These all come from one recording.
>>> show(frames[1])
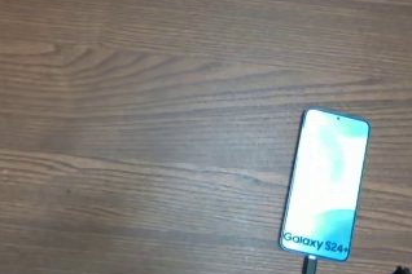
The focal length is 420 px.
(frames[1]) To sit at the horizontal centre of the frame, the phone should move left.
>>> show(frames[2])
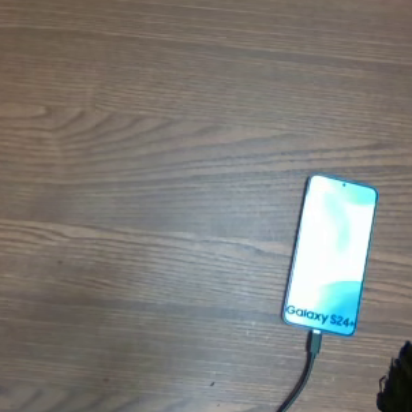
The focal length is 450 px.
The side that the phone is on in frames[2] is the right.
